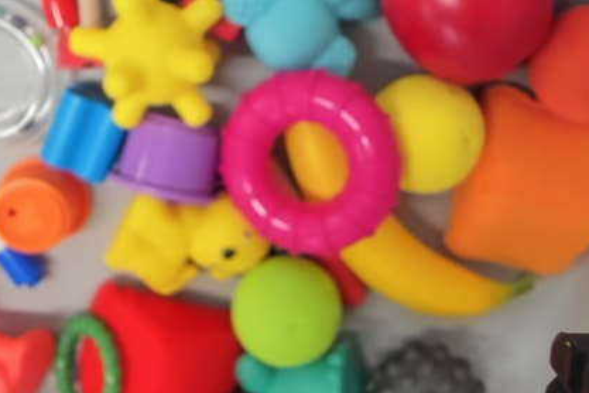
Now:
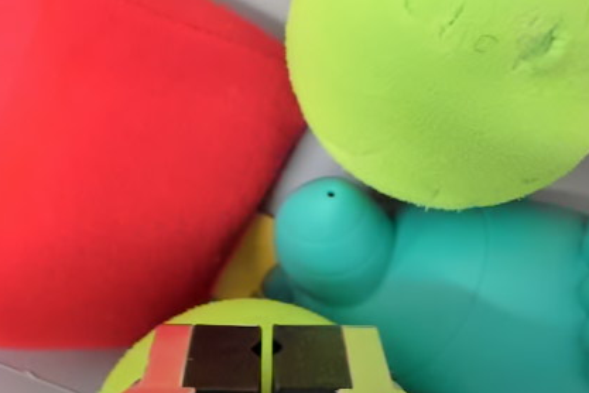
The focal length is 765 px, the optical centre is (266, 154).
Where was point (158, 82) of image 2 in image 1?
[199, 352]
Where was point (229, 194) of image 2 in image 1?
[230, 373]
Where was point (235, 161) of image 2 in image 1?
[229, 363]
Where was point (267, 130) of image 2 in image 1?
[237, 350]
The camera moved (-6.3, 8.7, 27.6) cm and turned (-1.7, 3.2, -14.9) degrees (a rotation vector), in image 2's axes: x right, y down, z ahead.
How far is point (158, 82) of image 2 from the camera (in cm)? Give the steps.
Same point in image 1: (199, 352)
Lens distortion: small
Without the rotation = (199, 352) rotated by (1.7, -3.2, 14.9) degrees = (111, 300)
Parallax in y = 300 - 82 = 218 px
Pixels from centre = 300 - 154 = 146 px
Depth = (focal length * move down - pixels from centre * move ahead) / parallax = (765 * 8.7 - 146 * 27.6) / 218 = (6655.5 - 4029.6) / 218 = 2625.9 / 218 = 12.0 cm
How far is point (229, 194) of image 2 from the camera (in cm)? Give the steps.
Same point in image 1: (230, 373)
Lens distortion: small
Without the rotation = (230, 373) rotated by (1.7, -3.2, 14.9) degrees = (136, 328)
Parallax in y = 328 - 194 = 134 px
Pixels from centre = 328 - 154 = 174 px
Depth = (focal length * move down - pixels from centre * move ahead) / parallax = (765 * 8.7 - 174 * 27.6) / 134 = (6655.5 - 4802.4) / 134 = 1853.1 / 134 = 13.8 cm
